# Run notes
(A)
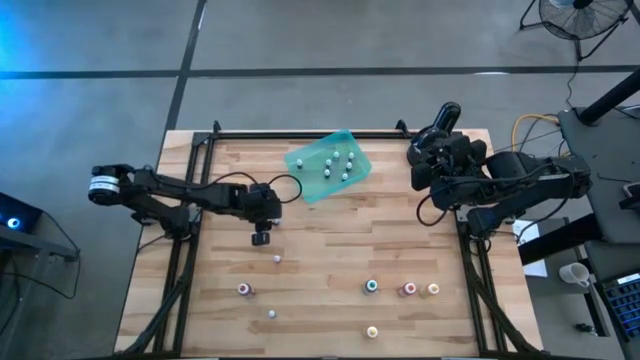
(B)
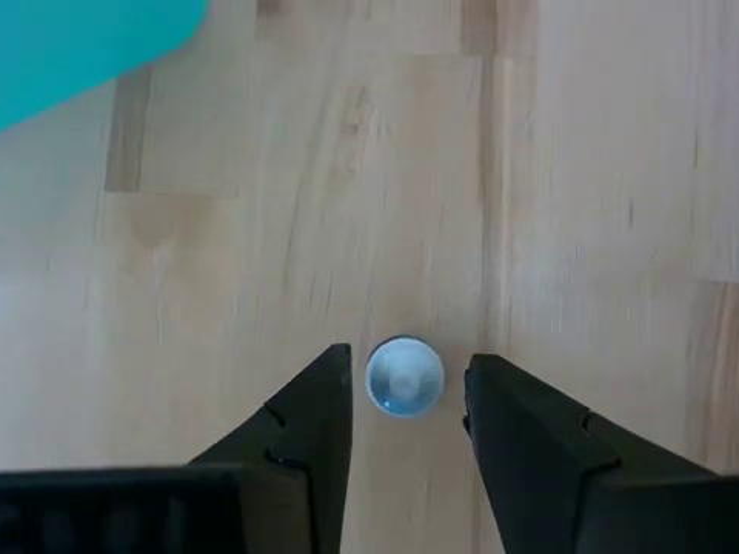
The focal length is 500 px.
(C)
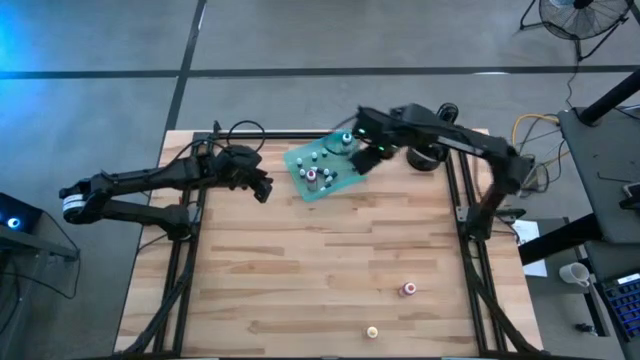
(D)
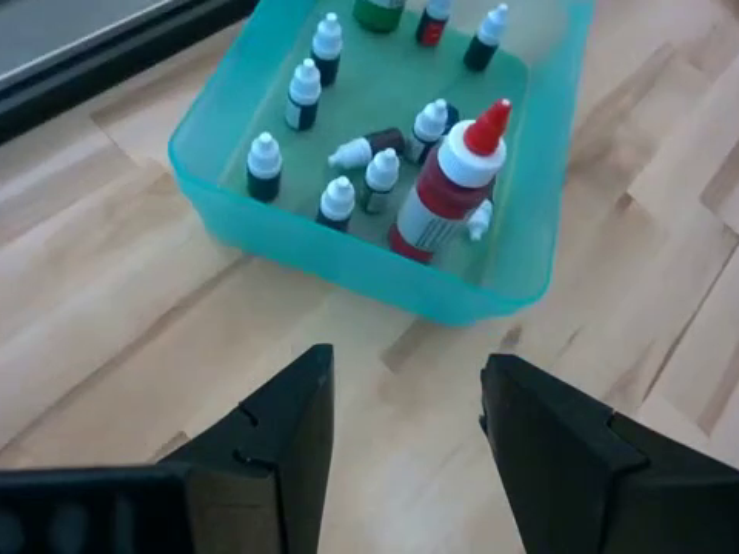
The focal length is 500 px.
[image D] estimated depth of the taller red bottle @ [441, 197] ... 23.4 cm
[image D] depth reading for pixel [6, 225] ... 25.8 cm
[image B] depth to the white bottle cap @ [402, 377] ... 10.8 cm
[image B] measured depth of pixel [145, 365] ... 15.0 cm
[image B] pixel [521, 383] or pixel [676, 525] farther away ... pixel [521, 383]
